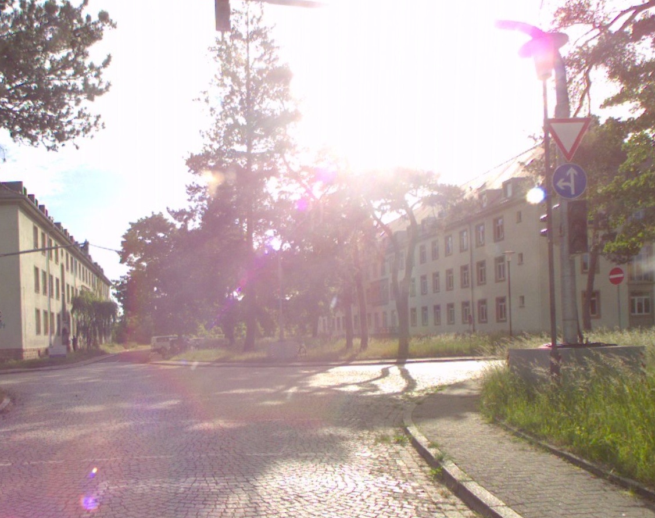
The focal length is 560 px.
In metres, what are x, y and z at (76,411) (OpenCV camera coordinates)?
(-5.33, 3.14, 10.90)

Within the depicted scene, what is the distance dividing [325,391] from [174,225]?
131 feet

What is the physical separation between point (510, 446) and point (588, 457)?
110 centimetres

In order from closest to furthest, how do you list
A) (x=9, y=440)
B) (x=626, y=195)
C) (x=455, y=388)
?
(x=9, y=440) → (x=455, y=388) → (x=626, y=195)

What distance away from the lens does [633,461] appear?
18.8 ft

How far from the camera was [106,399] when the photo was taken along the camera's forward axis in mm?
12995

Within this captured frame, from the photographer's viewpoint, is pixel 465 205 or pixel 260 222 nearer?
pixel 465 205

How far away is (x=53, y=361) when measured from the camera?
115 ft

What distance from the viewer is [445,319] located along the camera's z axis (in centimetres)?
6351

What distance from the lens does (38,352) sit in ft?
136

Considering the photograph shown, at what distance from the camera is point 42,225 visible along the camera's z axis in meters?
45.8

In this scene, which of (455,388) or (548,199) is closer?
(548,199)

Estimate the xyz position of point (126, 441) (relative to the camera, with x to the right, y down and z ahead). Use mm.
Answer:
(-2885, 2569, 7471)

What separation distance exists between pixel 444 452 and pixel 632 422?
1.91 metres

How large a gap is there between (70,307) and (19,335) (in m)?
21.2

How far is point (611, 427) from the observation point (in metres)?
7.01

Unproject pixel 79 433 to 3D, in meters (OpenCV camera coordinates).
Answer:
(-3.95, 2.71, 8.14)

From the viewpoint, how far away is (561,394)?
8153mm

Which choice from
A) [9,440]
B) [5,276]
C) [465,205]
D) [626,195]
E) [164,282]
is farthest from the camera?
[164,282]

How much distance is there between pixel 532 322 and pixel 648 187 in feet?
91.3

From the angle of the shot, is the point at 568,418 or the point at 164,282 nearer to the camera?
the point at 568,418

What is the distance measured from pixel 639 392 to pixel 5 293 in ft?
133

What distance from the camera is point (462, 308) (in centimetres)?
6021
